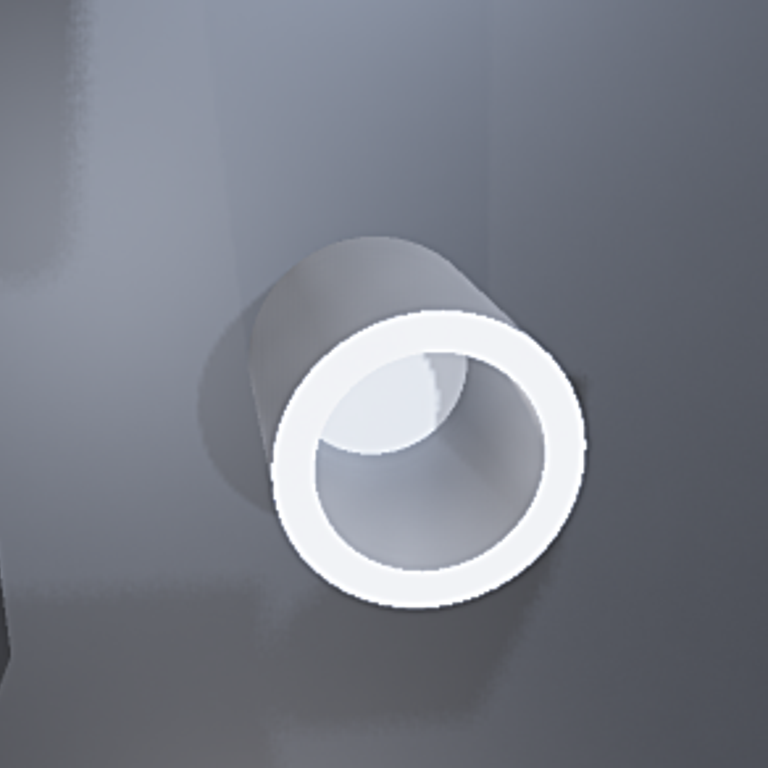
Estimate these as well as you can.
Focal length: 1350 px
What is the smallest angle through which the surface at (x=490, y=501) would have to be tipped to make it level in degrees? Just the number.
89
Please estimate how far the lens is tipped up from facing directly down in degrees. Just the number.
22
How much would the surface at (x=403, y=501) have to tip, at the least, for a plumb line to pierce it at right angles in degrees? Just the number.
89
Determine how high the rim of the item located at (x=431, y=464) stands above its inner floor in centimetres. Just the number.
3.3
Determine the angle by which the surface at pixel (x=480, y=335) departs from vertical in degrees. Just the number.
89
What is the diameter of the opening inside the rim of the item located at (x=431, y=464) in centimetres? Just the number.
2.5
